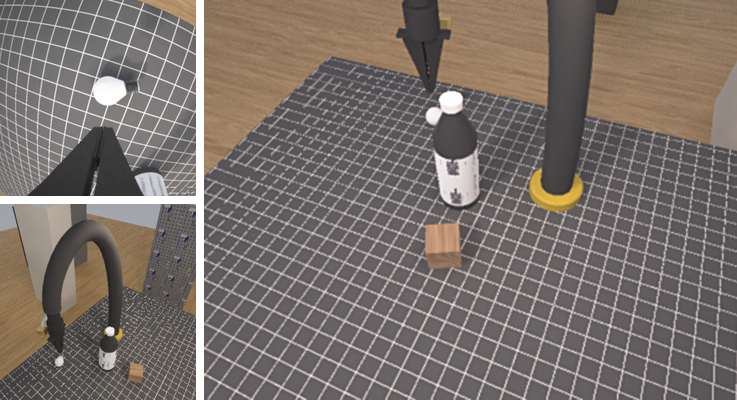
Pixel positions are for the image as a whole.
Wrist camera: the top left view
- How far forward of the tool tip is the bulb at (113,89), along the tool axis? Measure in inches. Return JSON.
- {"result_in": 2.2}
